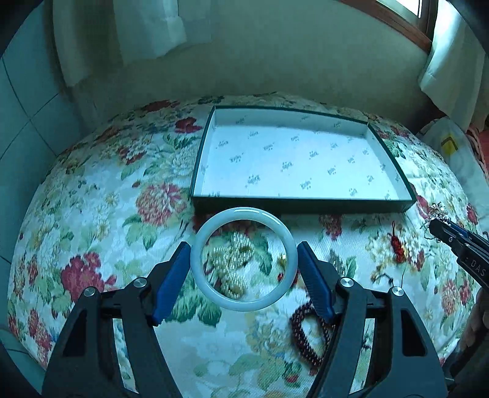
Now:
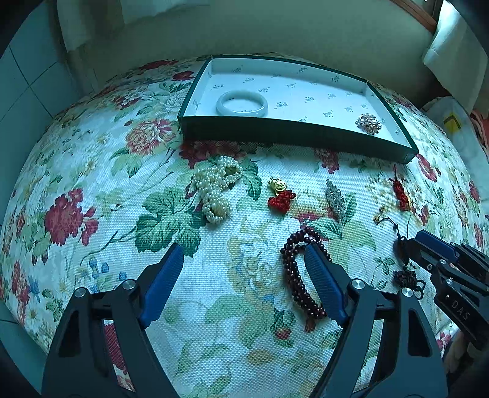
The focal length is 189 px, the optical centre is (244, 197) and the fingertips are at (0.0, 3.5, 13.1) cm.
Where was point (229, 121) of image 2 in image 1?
[238, 199]
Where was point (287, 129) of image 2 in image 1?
[294, 204]
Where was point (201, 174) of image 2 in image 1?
[217, 254]
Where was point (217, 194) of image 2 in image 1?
[234, 276]
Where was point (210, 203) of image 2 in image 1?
[229, 284]
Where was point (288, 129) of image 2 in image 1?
[295, 204]
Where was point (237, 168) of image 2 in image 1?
[249, 247]
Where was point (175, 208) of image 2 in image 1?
[195, 285]
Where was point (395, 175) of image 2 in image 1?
[393, 230]
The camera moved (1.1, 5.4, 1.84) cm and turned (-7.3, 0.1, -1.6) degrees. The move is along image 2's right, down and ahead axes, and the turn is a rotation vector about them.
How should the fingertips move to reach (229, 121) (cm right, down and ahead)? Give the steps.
In image 1: (238, 199)
Lens distortion: too large to triangulate
Depth ≈ 17.8 cm
Right of the camera ≈ -1.5 cm
Down from the camera ≈ -7.6 cm
Offset = (right, down, depth) - fingertips = (-1.5, -7.6, 17.8) - (0.0, 3.5, 13.1) = (-1.5, -11.1, 4.7) cm
Between the fingers? no
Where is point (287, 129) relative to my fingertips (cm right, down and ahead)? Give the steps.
In image 1: (294, 204)
Lens distortion: too large to triangulate
Depth ≈ 18.5 cm
Right of the camera ≈ 4.5 cm
Down from the camera ≈ -7.1 cm
Offset = (right, down, depth) - fingertips = (4.5, -7.1, 18.5) - (0.0, 3.5, 13.1) = (4.5, -10.6, 5.4) cm
Between the fingers? no
